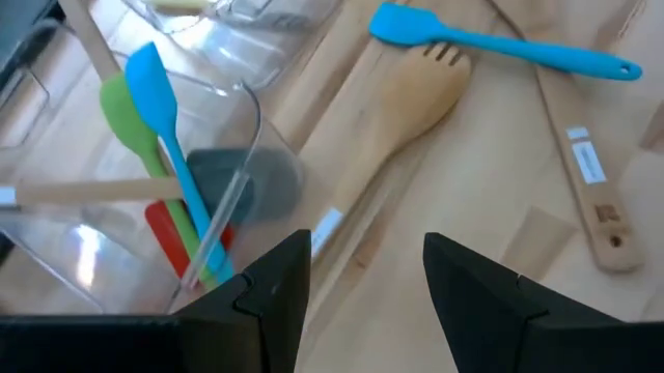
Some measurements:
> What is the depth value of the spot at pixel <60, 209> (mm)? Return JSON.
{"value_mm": 355}
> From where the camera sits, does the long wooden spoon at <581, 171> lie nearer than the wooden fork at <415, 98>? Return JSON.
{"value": true}
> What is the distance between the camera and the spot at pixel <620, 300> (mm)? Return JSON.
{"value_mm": 210}
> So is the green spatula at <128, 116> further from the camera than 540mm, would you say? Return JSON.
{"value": false}
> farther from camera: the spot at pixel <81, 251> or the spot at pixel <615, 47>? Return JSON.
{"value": "spot at pixel <81, 251>"}
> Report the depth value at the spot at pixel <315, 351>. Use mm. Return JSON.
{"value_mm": 250}
